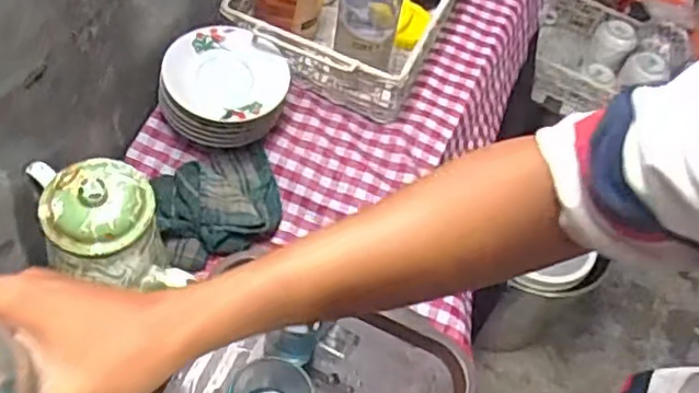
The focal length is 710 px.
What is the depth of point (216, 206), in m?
0.80
